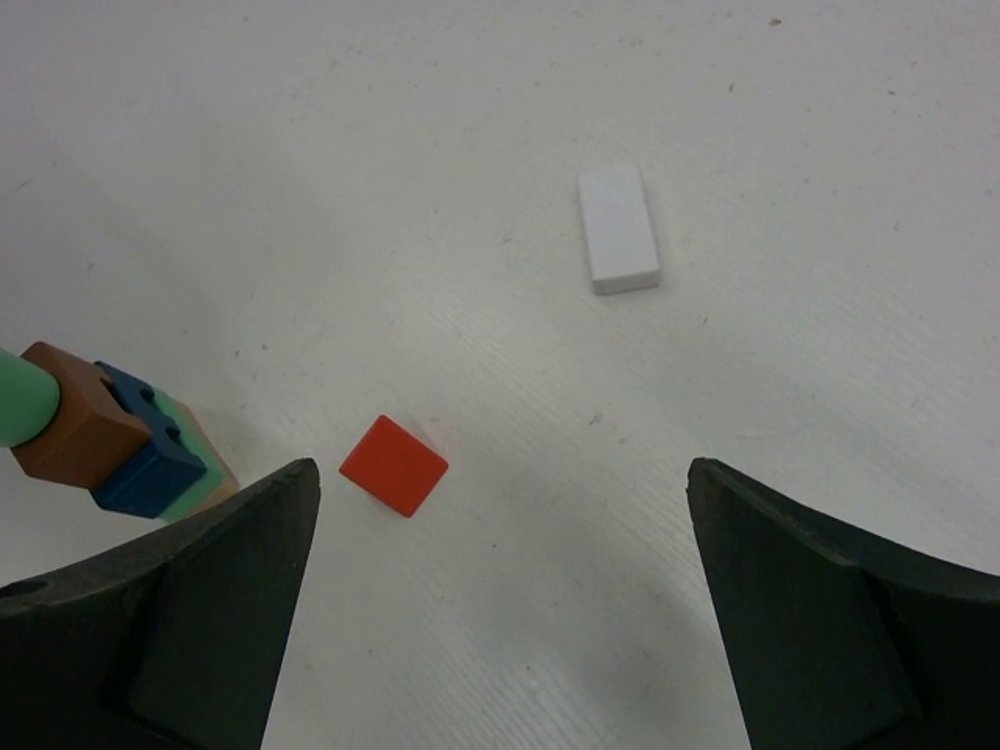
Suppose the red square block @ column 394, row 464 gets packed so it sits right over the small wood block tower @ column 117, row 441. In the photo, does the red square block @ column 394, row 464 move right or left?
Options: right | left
left
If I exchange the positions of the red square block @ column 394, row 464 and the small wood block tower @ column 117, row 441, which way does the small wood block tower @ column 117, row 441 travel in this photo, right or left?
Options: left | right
right
